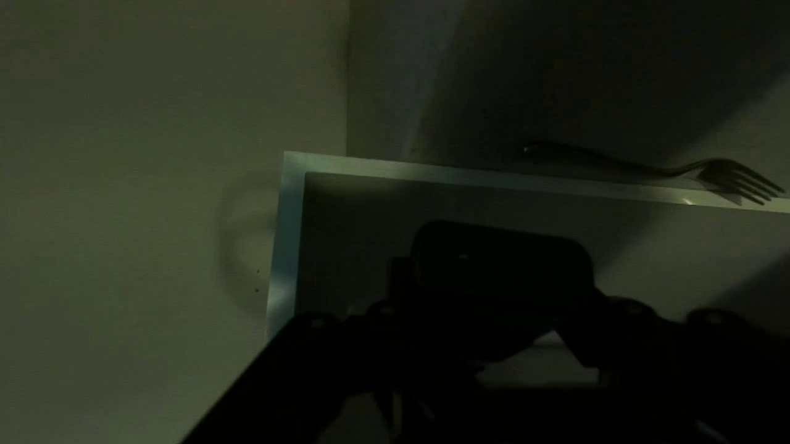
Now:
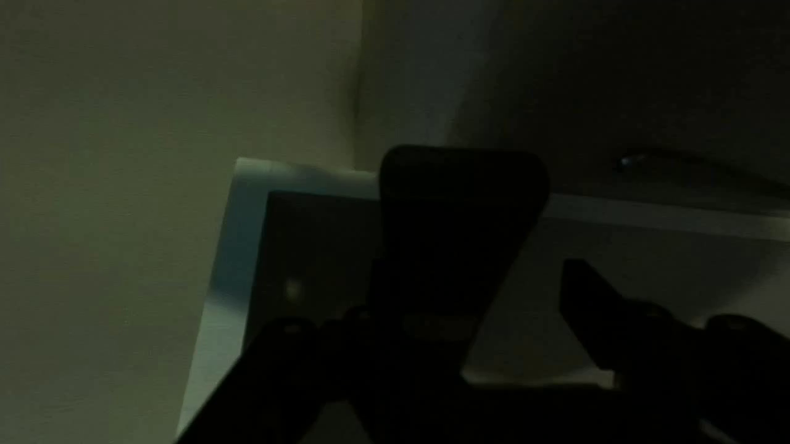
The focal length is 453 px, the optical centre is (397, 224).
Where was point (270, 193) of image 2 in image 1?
[306, 175]
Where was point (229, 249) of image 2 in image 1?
[285, 208]
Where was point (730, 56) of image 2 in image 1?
[571, 90]
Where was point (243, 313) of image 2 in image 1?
[297, 244]
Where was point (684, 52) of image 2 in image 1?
[545, 88]
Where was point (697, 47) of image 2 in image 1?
[551, 86]
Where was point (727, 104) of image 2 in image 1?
[579, 115]
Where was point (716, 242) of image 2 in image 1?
[599, 202]
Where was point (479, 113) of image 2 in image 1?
[435, 122]
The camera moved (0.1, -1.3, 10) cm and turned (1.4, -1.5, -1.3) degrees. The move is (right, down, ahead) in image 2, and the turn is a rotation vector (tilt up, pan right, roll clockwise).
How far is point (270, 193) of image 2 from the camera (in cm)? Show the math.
In image 1: (306, 175)
Lens distortion: small
Without the rotation = (306, 175) rotated by (-1.4, 1.5, 1.3) degrees = (319, 184)
Disparity in x = 319 − 270 = 49 px
Pixels from centre = 319 − 397 = -78 px
Depth = (focal length × move right − pixels from centre × move ahead) ÷ disparity = (453 × 0.1 − (-78) × 10) ÷ 49 = (45.3 − (-780)) ÷ 49 = 825.3 ÷ 49 = 16.8 cm
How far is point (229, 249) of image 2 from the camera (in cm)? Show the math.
In image 1: (285, 208)
Lens distortion: small
Without the rotation = (285, 208) rotated by (-1.4, 1.5, 1.3) degrees = (298, 217)
Disparity in x = 298 − 229 = 69 px
Pixels from centre = 298 − 397 = -99 px
Depth = (focal length × move right − pixels from centre × move ahead) ÷ disparity = (453 × 0.1 − (-99) × 10) ÷ 69 = (45.3 − (-990)) ÷ 69 = 1035.3 ÷ 69 = 15.0 cm
